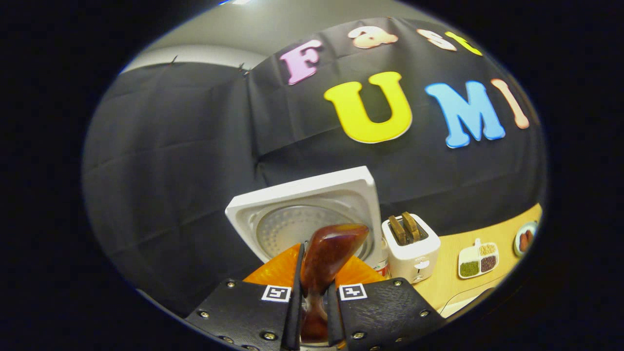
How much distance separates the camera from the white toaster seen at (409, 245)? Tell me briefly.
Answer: 27.6cm.
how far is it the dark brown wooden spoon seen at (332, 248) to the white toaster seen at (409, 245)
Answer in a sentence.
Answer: They're about 32.3cm apart.
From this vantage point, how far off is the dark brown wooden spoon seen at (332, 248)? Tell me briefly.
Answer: About 6.8cm from the camera.
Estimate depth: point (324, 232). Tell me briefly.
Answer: Close to 7.1cm.
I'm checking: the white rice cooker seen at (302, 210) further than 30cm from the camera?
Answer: no
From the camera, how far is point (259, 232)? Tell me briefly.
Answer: About 22.0cm.
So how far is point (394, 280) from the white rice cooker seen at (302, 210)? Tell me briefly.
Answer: Looks like 14.7cm.
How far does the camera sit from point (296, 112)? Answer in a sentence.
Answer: That's 66.7cm.
